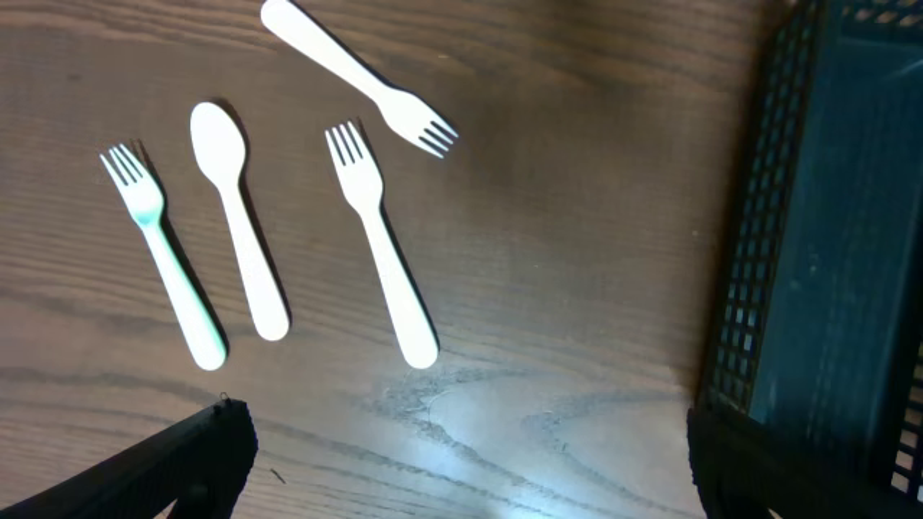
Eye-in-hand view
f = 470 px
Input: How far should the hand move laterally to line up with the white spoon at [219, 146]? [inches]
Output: Something like 6.4 in to the left.
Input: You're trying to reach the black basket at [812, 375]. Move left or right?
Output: right
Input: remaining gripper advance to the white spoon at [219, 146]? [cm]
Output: Looks like 24.1 cm.
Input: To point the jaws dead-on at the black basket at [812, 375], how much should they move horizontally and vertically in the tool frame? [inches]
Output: Move 8.2 in to the right and 4.4 in down.
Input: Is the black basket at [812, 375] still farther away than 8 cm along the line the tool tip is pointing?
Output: Yes
